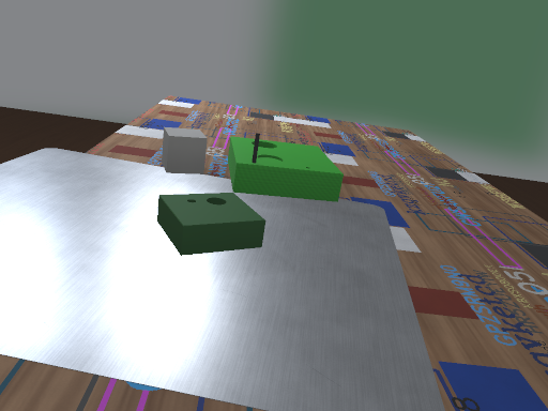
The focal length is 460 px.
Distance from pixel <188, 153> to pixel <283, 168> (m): 0.116 m
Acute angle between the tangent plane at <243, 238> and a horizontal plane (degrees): 90°
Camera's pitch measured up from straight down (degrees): 70°
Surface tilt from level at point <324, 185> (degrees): 90°
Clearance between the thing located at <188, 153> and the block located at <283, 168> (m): 0.032 m
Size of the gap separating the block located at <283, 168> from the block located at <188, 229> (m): 0.072 m
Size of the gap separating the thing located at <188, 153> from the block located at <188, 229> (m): 0.130 m
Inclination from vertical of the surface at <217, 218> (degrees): 88°
